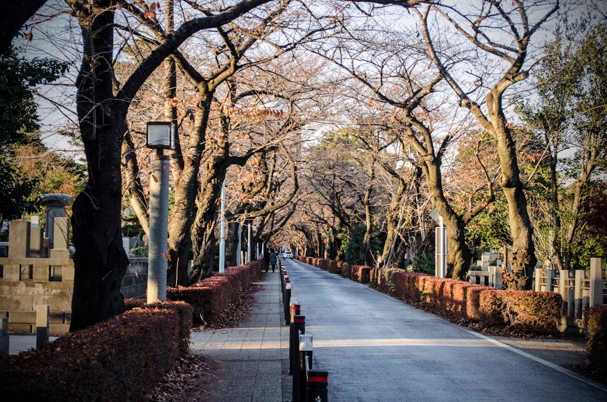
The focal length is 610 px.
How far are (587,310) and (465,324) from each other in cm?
529

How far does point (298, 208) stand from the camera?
176 feet

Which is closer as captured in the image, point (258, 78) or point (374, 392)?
point (374, 392)

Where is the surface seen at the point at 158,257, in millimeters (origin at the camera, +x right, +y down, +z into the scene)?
(-2433, 941, 10133)

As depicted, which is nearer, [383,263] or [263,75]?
[263,75]

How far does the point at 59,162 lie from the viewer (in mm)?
8922

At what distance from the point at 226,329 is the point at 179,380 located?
650cm

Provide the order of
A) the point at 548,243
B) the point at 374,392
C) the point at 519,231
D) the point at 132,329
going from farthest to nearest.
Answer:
the point at 548,243, the point at 519,231, the point at 374,392, the point at 132,329

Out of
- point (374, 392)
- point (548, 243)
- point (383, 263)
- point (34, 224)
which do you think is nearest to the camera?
point (374, 392)

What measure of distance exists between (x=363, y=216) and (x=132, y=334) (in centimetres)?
4496

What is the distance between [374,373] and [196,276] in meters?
9.76

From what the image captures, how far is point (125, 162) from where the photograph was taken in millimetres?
14398

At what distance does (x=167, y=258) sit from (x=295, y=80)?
29.3 feet

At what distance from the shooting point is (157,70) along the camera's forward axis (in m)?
16.4

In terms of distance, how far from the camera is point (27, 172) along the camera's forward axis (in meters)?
11.7

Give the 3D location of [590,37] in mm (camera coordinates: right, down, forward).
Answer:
(9572, -5438, 20188)

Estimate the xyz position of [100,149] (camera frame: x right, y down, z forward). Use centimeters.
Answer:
(-259, -65, 773)

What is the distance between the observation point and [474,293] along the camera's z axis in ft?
51.0

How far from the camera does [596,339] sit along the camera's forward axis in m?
9.25

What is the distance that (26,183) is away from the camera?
1188 centimetres

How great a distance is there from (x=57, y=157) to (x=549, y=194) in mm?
21099

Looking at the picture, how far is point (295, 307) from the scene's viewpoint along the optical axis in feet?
31.6

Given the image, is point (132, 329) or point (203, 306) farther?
point (203, 306)
